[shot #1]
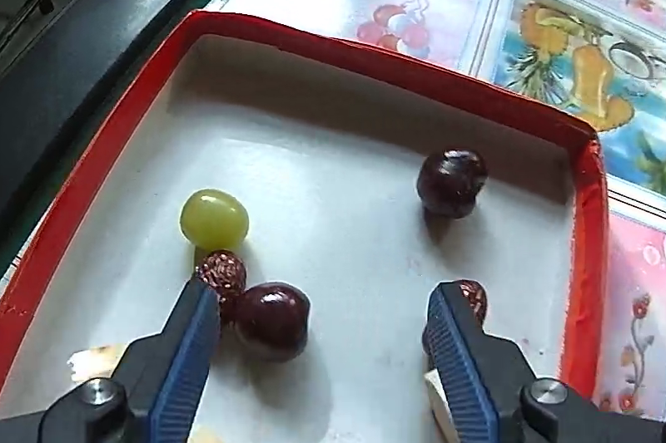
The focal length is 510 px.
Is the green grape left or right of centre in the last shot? left
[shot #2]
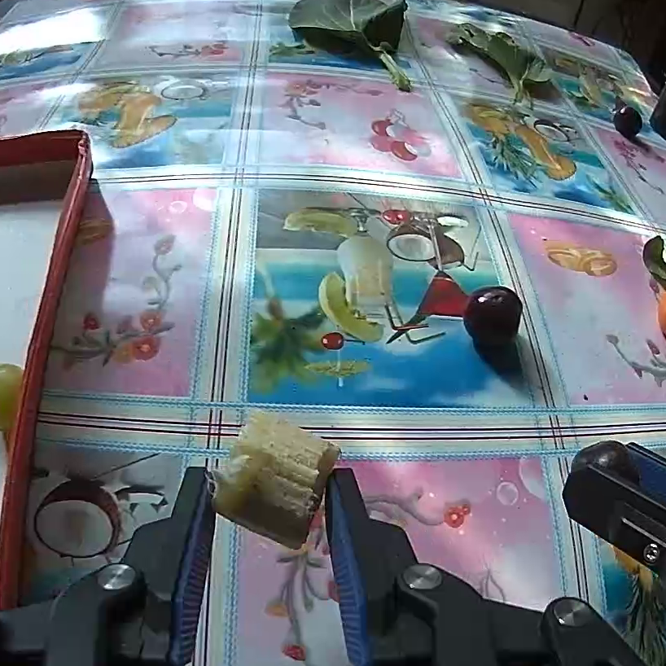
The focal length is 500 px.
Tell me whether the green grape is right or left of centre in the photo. left
